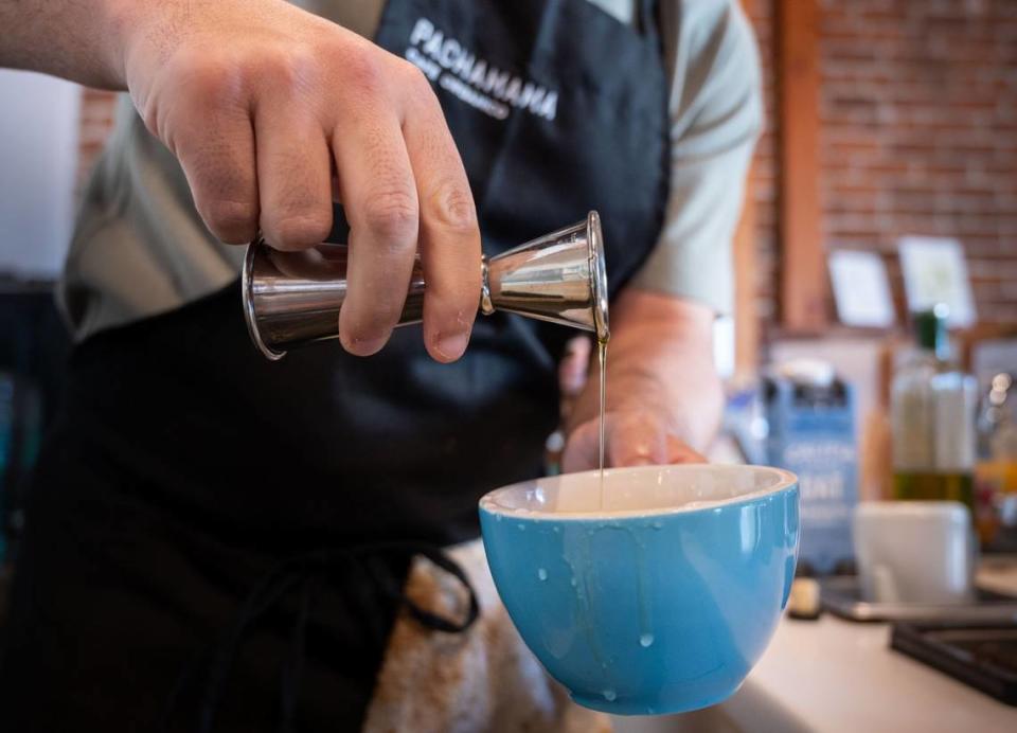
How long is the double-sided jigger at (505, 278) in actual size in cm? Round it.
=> ~13 centimetres
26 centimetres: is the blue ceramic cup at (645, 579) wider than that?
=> no
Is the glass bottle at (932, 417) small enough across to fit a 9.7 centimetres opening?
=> yes
